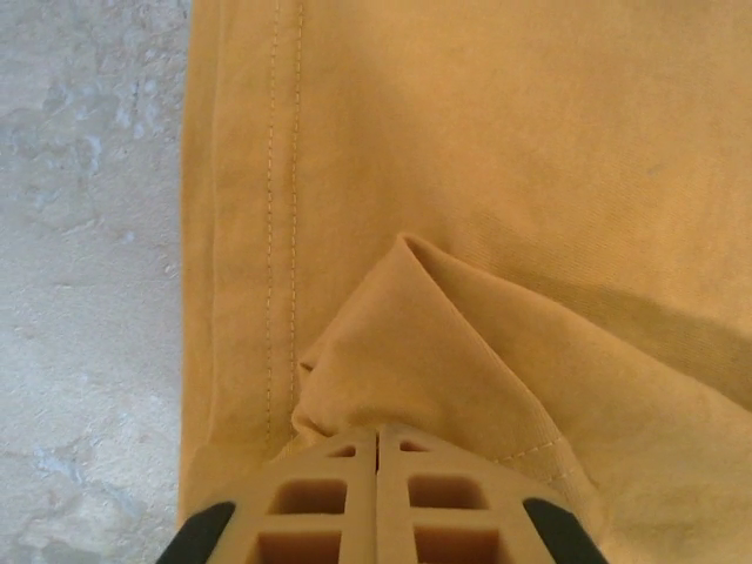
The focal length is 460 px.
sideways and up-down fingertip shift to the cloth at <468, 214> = Right by 2.1 centimetres, up by 4.0 centimetres
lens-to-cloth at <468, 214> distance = 10.2 centimetres
